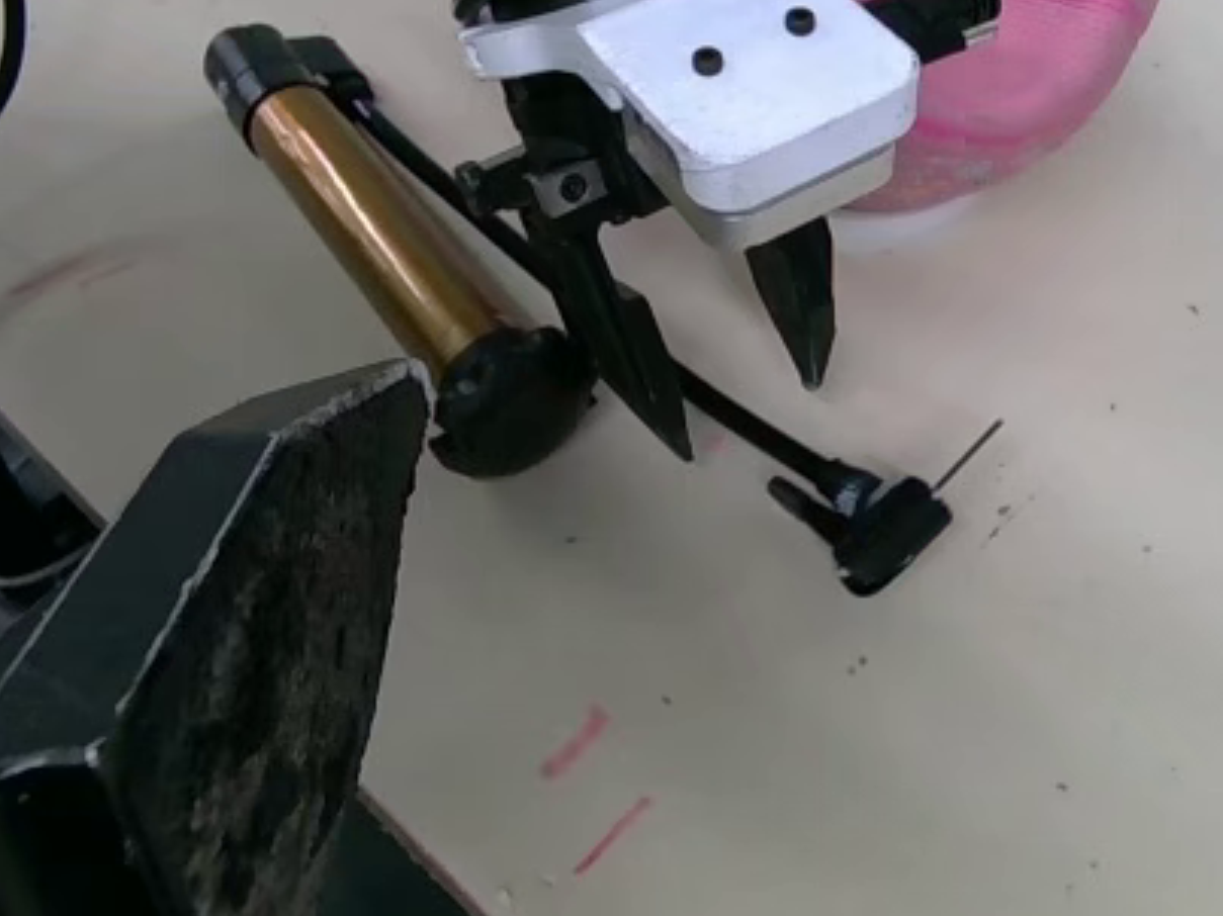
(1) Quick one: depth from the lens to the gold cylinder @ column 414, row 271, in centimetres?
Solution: 31.5 centimetres.
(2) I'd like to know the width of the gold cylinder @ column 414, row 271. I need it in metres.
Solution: 0.028 metres.
